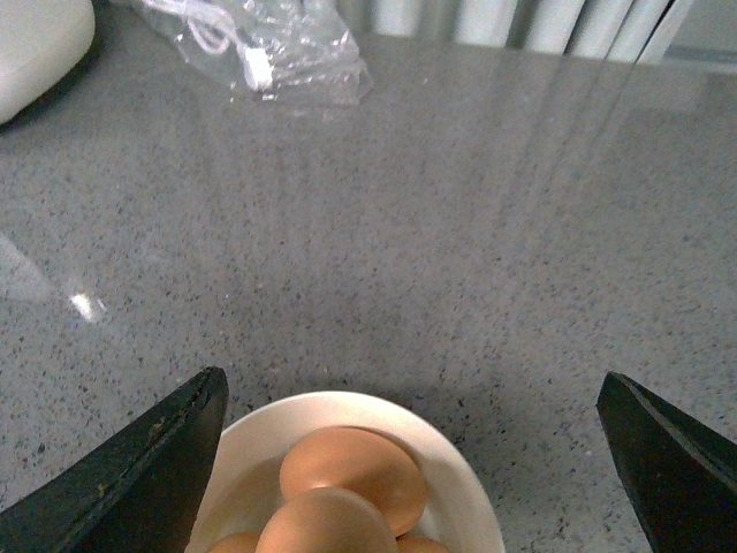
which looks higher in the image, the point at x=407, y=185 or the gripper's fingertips In the image, the point at x=407, y=185 appears higher than the gripper's fingertips.
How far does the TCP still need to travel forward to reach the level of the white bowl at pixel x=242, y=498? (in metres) I'd say 0.033 m.
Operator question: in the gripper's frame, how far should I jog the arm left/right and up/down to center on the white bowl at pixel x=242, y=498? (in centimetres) Move the gripper 5.6 cm to the left and 8.8 cm down.
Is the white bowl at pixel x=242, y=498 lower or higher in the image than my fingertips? The white bowl at pixel x=242, y=498 is lower in the image.
